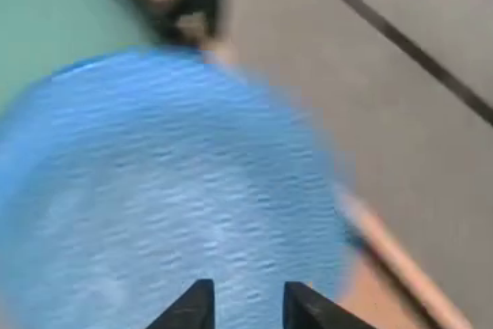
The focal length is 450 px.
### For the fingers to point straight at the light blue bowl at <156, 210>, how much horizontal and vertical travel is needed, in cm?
left: 2.9 cm and up: 0.7 cm

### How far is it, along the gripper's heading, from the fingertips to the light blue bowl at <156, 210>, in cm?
4.9 cm

